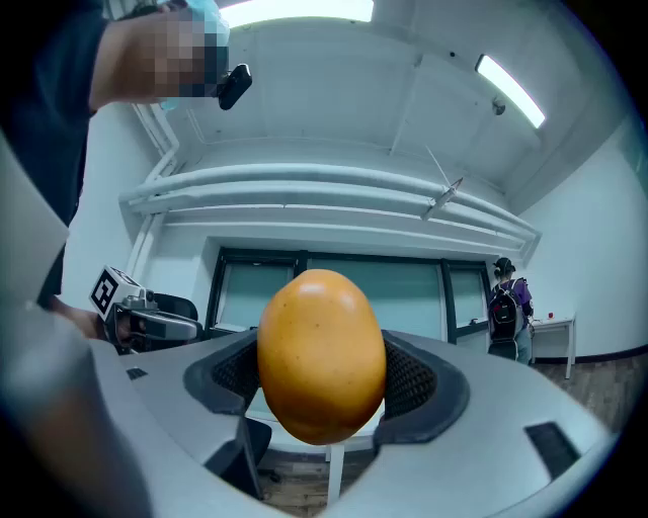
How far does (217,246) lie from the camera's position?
1497 millimetres

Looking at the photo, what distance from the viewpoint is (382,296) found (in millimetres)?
1565

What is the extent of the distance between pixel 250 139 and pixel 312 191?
5.104ft

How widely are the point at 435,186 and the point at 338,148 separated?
1.351 m

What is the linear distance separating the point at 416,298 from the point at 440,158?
2.143 meters

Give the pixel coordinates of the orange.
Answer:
(321, 354)

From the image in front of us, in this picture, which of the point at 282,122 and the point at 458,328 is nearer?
the point at 458,328

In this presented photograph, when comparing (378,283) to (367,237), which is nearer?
(367,237)

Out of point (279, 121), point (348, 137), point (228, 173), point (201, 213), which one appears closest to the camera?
point (228, 173)

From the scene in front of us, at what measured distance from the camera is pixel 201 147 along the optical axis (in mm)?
1530

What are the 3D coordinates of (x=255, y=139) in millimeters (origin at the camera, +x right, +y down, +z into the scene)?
(-926, -1610, 1691)

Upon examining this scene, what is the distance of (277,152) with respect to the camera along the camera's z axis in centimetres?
167.7

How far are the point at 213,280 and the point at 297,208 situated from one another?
1.174 metres

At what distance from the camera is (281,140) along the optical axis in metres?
1.746

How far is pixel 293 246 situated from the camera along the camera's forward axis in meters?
1.506

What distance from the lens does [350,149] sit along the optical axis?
68.86 inches

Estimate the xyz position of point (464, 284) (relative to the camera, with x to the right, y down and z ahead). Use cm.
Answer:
(190.0, 38.1, 162.0)

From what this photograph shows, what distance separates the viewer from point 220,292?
144.8cm
